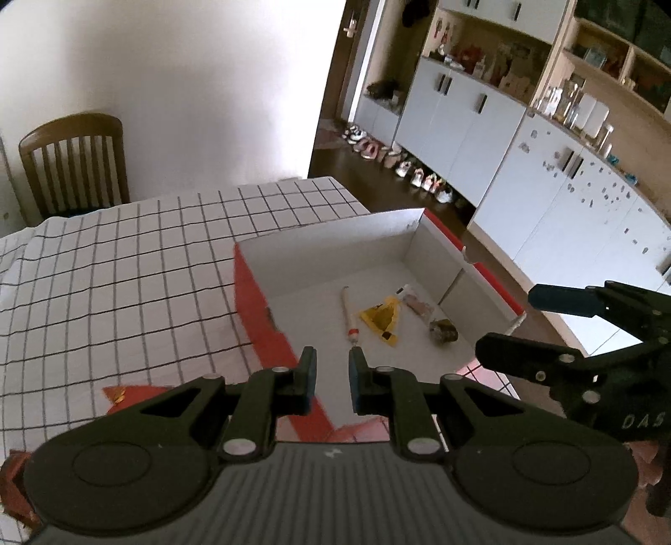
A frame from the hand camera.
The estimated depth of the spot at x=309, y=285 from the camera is 44 cm.
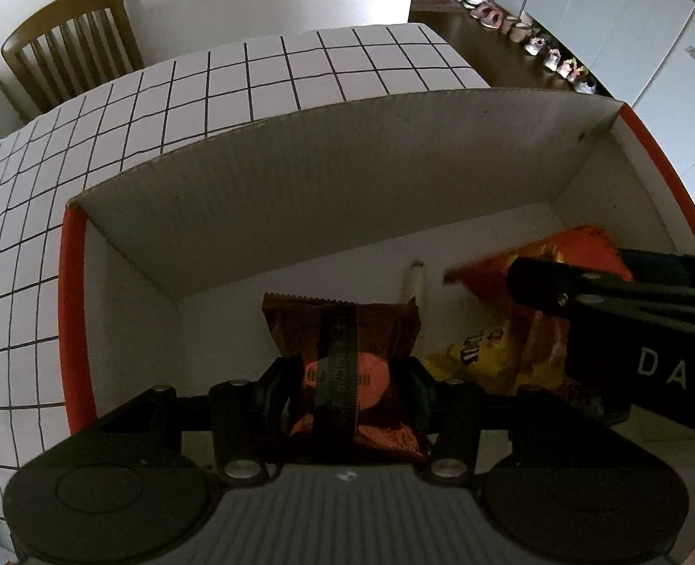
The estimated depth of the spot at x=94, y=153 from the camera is 24 cm.
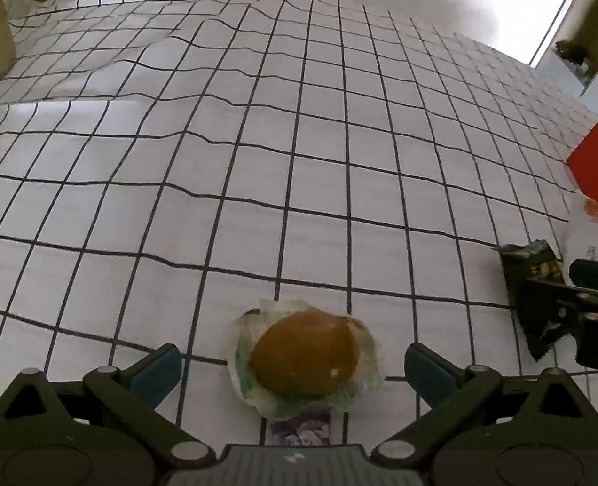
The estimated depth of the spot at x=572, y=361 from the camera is 19 cm.
